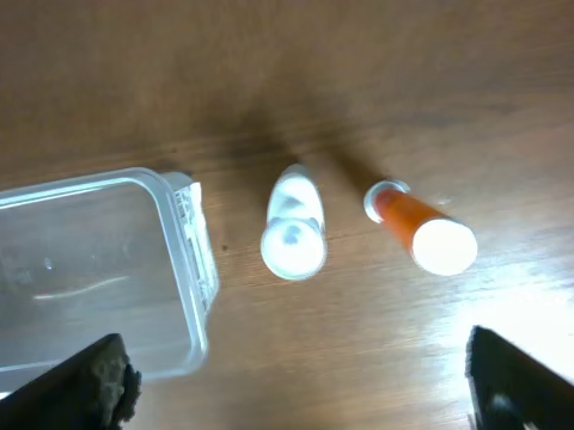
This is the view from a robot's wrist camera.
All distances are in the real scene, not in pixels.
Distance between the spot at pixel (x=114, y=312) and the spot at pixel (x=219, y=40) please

Roughly 252 mm in a straight line.

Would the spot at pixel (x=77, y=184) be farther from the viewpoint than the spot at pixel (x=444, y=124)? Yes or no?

no

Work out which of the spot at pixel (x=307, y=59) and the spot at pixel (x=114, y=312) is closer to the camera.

the spot at pixel (x=307, y=59)

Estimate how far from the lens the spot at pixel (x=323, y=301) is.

Roughly 337 mm from the viewpoint.

